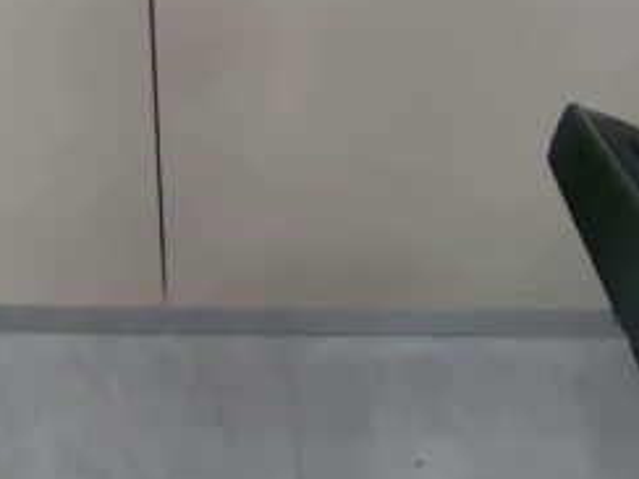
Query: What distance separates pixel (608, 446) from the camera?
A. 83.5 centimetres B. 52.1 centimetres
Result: A
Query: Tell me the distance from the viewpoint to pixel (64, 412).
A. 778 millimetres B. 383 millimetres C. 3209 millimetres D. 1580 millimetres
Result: A
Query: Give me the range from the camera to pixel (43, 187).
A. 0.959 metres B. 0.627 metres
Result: B
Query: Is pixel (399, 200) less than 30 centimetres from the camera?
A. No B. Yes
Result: A
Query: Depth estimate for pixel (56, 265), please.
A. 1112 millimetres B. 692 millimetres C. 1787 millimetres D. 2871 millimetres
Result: B
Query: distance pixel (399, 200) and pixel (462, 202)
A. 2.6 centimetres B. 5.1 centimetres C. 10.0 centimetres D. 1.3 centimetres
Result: B
